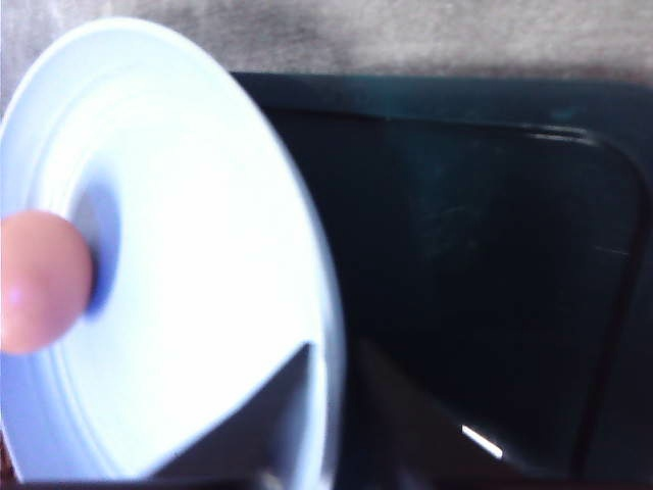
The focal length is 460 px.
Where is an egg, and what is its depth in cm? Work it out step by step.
Position in the image: (46, 265)
Edges: (46, 212), (46, 345)
Size in the image = 345 - 212 = 133 px
Real size ~ 4.9 cm
Distance from the camera = focal length * real size / size in the image = 460 * 4.9 / 133 = 16.9 cm
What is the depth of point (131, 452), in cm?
18.5
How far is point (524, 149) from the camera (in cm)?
9.8
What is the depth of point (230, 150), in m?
0.137
